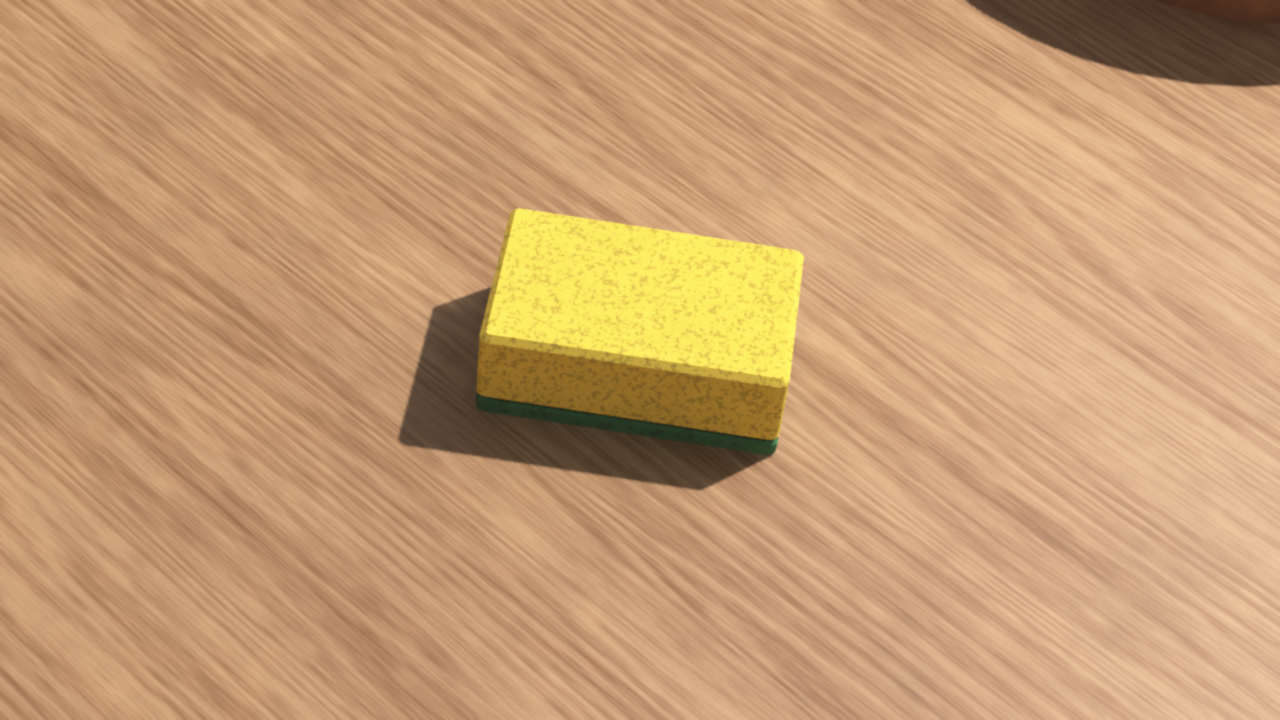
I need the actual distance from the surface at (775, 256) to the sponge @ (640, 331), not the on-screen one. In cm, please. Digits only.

5.7

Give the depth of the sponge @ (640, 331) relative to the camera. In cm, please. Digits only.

74.6

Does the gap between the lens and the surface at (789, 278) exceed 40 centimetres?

yes

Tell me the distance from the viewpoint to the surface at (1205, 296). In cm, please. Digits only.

83.0

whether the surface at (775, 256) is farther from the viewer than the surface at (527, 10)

no

